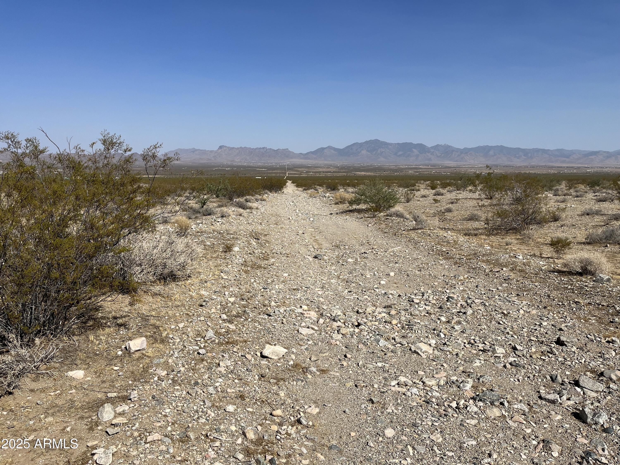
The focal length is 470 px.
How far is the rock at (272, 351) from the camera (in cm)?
398.0
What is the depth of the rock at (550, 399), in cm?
327.1
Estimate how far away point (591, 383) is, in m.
3.44
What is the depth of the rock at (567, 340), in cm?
428.2
